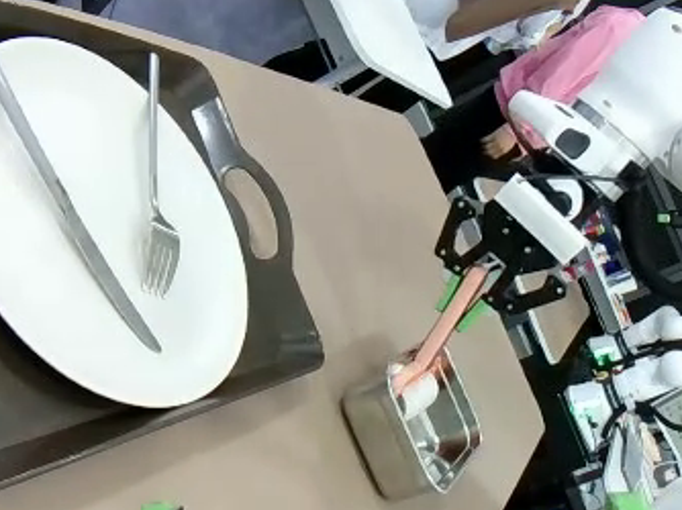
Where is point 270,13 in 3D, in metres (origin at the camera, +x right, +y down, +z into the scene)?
(-0.338, -1.143, 3.376)

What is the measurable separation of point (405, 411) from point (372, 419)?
4.2 cm

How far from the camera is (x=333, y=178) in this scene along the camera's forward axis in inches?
33.85

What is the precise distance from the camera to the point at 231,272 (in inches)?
21.35

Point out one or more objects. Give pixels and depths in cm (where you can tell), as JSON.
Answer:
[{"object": "pink handle", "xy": [437, 337], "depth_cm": 66.8}, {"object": "pan", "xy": [417, 441]}]

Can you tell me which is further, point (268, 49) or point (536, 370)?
point (268, 49)

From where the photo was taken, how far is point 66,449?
13.61 inches

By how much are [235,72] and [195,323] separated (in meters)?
0.35

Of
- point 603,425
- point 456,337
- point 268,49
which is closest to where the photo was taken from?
point 456,337

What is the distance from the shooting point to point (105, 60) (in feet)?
1.65

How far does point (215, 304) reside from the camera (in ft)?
1.68

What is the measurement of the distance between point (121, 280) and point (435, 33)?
1759mm

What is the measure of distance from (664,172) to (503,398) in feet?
1.81

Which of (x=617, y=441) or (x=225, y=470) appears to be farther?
(x=617, y=441)

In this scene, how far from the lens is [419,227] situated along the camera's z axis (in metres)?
1.06

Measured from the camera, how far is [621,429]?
2.39 meters

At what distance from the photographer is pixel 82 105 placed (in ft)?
1.56

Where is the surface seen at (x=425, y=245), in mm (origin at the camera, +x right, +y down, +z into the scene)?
(120, -14, 1047)
